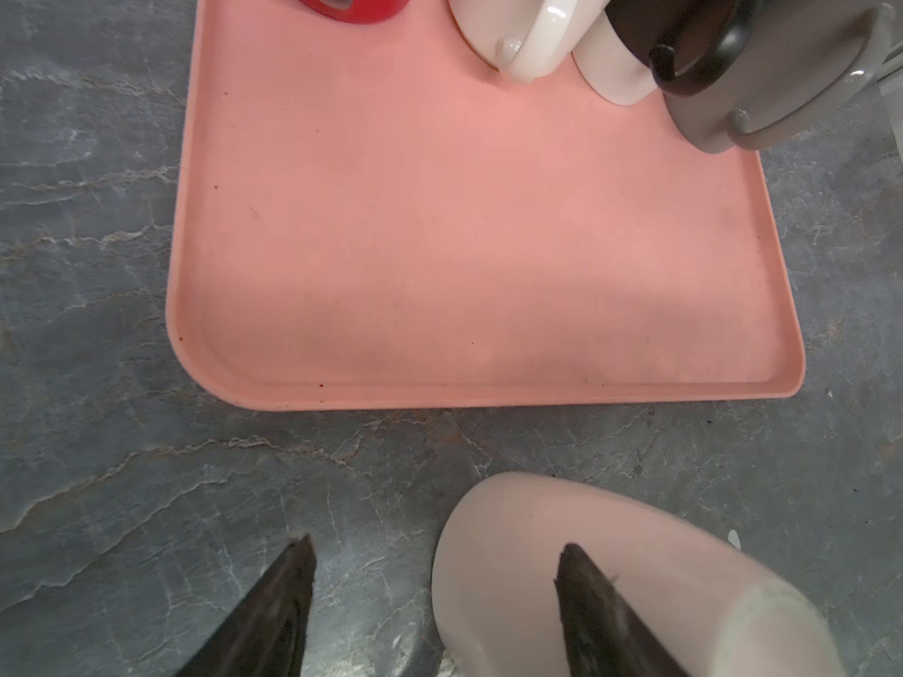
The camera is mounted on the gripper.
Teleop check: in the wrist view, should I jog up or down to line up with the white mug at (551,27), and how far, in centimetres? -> 12.7 cm up
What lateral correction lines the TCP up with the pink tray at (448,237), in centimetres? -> 0.8 cm to the right
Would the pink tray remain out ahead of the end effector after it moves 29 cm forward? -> no
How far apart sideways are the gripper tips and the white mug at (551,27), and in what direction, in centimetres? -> 5.3 cm to the right
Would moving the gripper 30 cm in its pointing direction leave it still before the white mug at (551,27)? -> no
